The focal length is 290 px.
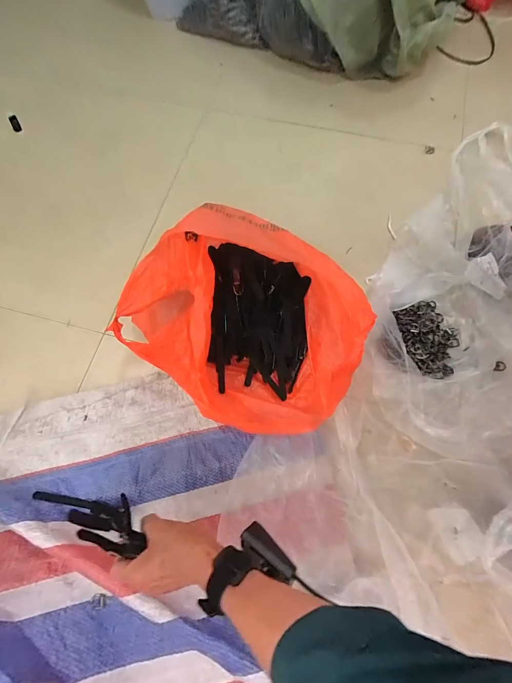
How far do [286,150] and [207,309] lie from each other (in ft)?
1.751

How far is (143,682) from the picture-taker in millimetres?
369

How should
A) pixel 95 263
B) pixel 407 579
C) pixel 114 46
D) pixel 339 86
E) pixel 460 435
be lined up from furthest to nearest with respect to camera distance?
pixel 114 46, pixel 339 86, pixel 95 263, pixel 460 435, pixel 407 579

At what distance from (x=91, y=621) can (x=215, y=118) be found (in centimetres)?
94.9

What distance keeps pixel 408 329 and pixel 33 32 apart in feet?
3.934

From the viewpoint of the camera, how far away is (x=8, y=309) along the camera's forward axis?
1.820ft

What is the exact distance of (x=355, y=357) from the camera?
32.0cm

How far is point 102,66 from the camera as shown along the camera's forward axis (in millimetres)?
823

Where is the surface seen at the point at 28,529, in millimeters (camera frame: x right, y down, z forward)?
(-312, 258, 392)

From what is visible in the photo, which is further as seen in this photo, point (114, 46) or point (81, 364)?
point (114, 46)

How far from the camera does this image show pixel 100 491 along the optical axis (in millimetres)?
438

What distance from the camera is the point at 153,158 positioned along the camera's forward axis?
0.976 metres

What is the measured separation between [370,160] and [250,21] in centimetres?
50.1

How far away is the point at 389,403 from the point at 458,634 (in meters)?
0.314

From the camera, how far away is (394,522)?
416 mm

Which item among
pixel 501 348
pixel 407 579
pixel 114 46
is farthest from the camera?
pixel 114 46

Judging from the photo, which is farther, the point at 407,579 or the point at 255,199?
the point at 255,199

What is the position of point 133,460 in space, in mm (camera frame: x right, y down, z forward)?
(-194, 189, 453)

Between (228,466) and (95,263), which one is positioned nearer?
(228,466)

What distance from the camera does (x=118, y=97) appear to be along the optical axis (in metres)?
0.859

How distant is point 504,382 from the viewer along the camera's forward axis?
43.7 cm

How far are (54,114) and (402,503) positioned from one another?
1.315 m

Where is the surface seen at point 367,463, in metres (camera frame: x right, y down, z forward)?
(0.173, 0.190, 0.445)
